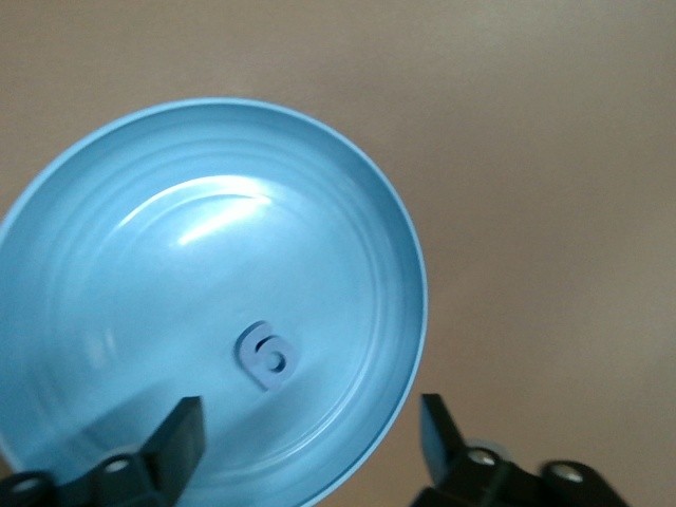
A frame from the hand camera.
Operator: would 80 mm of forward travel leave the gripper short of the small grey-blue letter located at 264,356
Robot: Nope
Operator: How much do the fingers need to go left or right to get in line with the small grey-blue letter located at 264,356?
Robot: Left 26 mm
